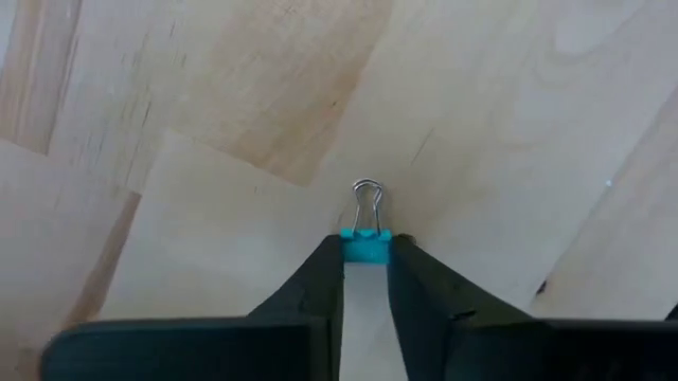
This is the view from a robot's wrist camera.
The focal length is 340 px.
[request] What distance is the teal binder clip near (367, 241) from the camera at?
A. 51.4 cm B. 9.7 cm C. 17.0 cm D. 29.5 cm
[reply] B
[request] lateral/vertical alignment correction for the teal binder clip near (367, 241)
[reply] left: 0.3 cm, up: 0.9 cm
